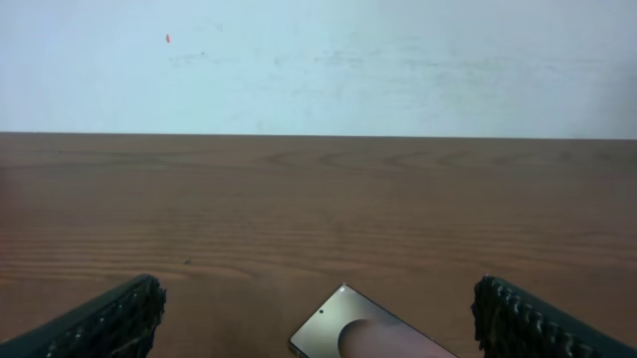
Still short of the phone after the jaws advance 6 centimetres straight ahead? yes
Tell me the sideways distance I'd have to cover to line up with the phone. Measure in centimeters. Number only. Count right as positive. 2.7
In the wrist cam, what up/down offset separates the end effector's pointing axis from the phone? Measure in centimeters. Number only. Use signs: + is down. 15.4
